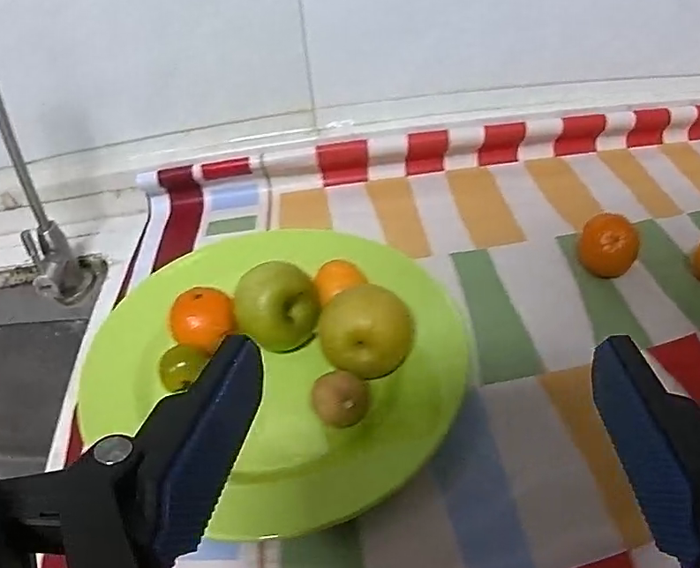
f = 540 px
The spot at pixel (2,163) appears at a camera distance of 17.1 in.
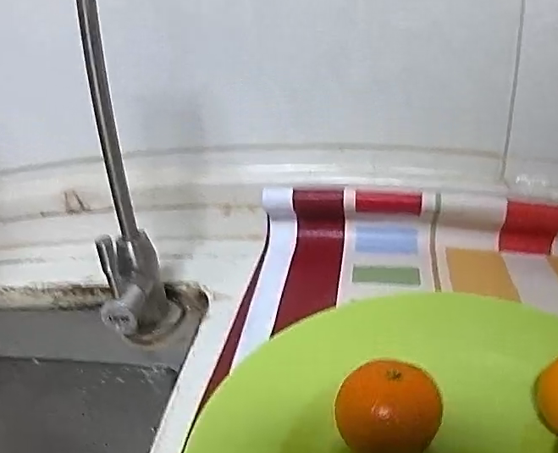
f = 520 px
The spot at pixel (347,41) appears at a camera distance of 12.1 in.
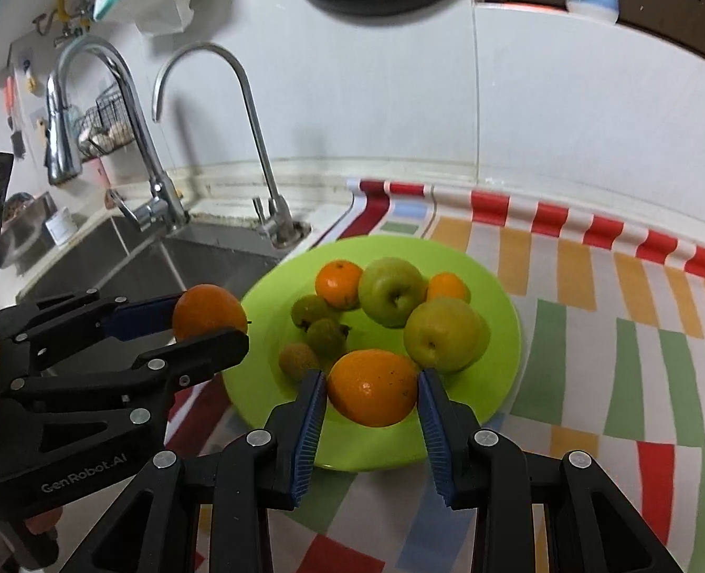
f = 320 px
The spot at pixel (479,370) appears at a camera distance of 7.5 in.
